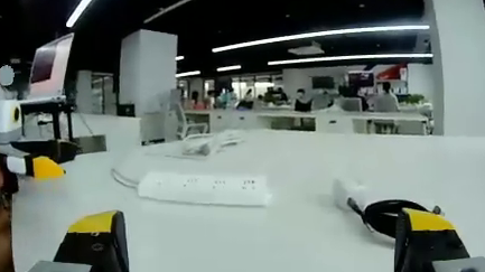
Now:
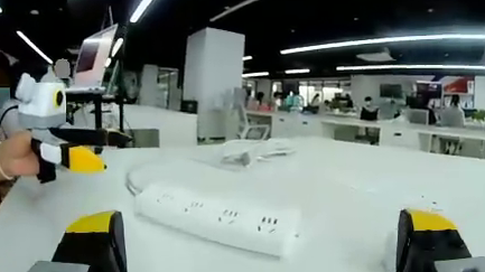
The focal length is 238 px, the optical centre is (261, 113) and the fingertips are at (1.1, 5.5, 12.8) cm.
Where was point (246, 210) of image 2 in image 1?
[230, 179]
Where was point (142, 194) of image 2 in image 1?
[143, 181]
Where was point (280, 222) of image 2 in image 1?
[257, 182]
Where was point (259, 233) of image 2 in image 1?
[243, 191]
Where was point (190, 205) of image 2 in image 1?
[187, 181]
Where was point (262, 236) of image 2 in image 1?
[246, 193]
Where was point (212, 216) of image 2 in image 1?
[206, 186]
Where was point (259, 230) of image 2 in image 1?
[243, 189]
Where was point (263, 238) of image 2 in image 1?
[247, 194]
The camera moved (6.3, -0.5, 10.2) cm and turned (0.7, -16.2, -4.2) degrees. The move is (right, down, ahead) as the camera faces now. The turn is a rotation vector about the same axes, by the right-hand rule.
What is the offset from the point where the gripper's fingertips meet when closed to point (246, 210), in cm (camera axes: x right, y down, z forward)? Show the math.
Match in image 1: (230, 179)
Lens distortion: small
Corrected for the turn = (230, 179) rotated by (-0.7, 16.2, 4.2) degrees = (293, 182)
Disparity in x = 293 − 246 = 47 px
Pixels from centre = 293 − 261 = 32 px
Depth = (focal length × move right − pixels from centre × move ahead) ÷ disparity = (238 × 6.3 − 32 × 10.2) ÷ 47 = (1499.4 − 326.4) ÷ 47 = 1173 ÷ 47 = 25.0 cm
Right of the camera ≈ -1.6 cm
Down from the camera ≈ 10.9 cm
From the fingertips = (right, down, depth) − fingertips = (-1.6, 10.9, 25.0) − (1.1, 5.5, 12.8) = (-2.7, 5.4, 12.2) cm
Between the fingers? no
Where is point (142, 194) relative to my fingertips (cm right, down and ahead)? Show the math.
Match in image 1: (143, 181)
Lens distortion: noticeable, but triangulation still works here
Corrected for the turn = (143, 181) rotated by (-0.7, 16.2, 4.2) degrees = (214, 172)
Disparity in x = 214 − 142 = 72 px
Pixels from centre = 214 − 261 = -47 px
Depth = (focal length × move right − pixels from centre × move ahead) ÷ disparity = (238 × 6.3 − (-47) × 10.2) ÷ 72 = (1499.4 − (-479.4)) ÷ 72 = 1978.8 ÷ 72 = 27.5 cm
Right of the camera ≈ -15.7 cm
Down from the camera ≈ 10.8 cm
From the fingertips = (right, down, depth) − fingertips = (-15.7, 10.8, 27.5) − (1.1, 5.5, 12.8) = (-16.8, 5.3, 14.7) cm
Between the fingers? no
